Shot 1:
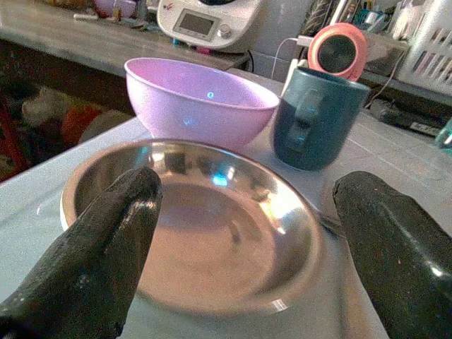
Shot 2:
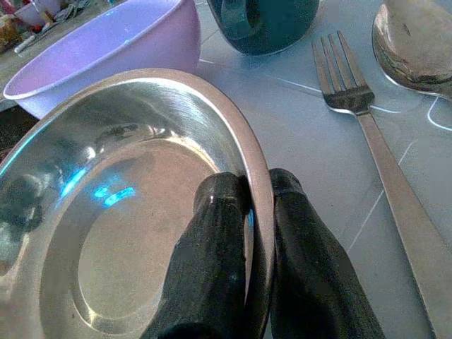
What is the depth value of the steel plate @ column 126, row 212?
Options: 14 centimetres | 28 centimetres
14 centimetres

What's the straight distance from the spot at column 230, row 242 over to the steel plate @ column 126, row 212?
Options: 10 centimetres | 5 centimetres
10 centimetres

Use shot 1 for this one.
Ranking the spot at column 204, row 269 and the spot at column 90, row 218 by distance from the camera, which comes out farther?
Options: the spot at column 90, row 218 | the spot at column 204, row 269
the spot at column 204, row 269

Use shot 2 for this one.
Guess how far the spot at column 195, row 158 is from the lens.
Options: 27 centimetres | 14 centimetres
14 centimetres

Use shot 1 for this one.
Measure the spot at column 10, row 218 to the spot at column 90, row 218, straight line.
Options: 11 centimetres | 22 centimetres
11 centimetres

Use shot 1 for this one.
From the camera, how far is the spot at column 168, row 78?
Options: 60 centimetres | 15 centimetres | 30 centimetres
30 centimetres

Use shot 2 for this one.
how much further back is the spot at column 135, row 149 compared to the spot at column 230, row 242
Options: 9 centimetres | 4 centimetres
9 centimetres

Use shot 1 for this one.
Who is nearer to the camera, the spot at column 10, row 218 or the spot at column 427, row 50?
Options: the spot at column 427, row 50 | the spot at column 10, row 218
the spot at column 10, row 218

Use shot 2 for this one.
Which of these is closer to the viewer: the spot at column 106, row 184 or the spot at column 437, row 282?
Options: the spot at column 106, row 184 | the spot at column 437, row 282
the spot at column 437, row 282

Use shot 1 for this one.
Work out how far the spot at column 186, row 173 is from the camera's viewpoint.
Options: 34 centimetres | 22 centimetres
22 centimetres

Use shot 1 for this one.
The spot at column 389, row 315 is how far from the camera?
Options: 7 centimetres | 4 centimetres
7 centimetres

